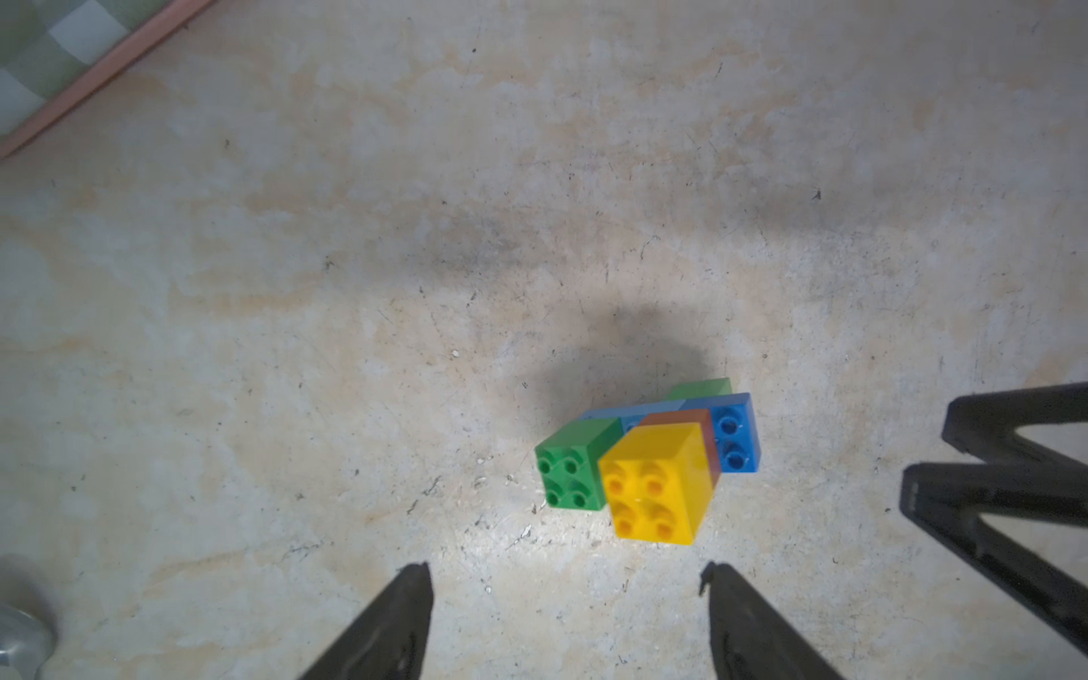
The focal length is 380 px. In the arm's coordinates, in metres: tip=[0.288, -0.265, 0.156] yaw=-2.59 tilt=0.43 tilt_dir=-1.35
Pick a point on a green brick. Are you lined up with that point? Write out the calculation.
Green brick: pixel (568, 454)
Going straight down, the gripper lands at: (522, 432)
Gap right in the image ≈ 0.016 m
Gap up in the image ≈ 0.008 m (measured parallel to the ground, though from here the point appears below the landing spot)
Image right, in the arm's axes = (cos(yaw), sin(yaw)) = (cos(-2.59), sin(-2.59)) = (-0.852, -0.524)
Image up, in the arm's axes = (-sin(yaw), cos(yaw)) = (0.524, -0.852)
Move = gap right × image right + gap up × image up = 0.016 × (-0.852, -0.524) + 0.008 × (0.524, -0.852) = (-0.009, -0.015) m
New position = tip + move = (0.288, -0.265) + (-0.009, -0.015) = (0.279, -0.280) m
Distance to move = √((-0.009)² + (-0.015)²) = 0.017 m
Lined up (within 0.02 m)? 0.017 < 0.02, so yes
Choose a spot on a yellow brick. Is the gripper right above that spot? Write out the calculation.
Yellow brick: pixel (655, 471)
Going straight down, the gripper lands at: (522, 432)
Gap right in the image ≈ 0.040 m
Gap up in the image ≈ 0.012 m (measured parallel to the ground, though from here the point appears below the landing spot)
Image right, in the arm's axes = (cos(yaw), sin(yaw)) = (cos(-2.59), sin(-2.59)) = (-0.852, -0.524)
Image up, in the arm's axes = (-sin(yaw), cos(yaw)) = (0.524, -0.852)
Move = gap right × image right + gap up × image up = 0.040 × (-0.852, -0.524) + 0.012 × (0.524, -0.852) = (-0.028, -0.031) m
New position = tip + move = (0.288, -0.265) + (-0.028, -0.031) = (0.260, -0.296) m
Distance to move = √((-0.028)² + (-0.031)²) = 0.042 m
Lined up (within 0.02 m)? 0.042 ≥ 0.02, so no
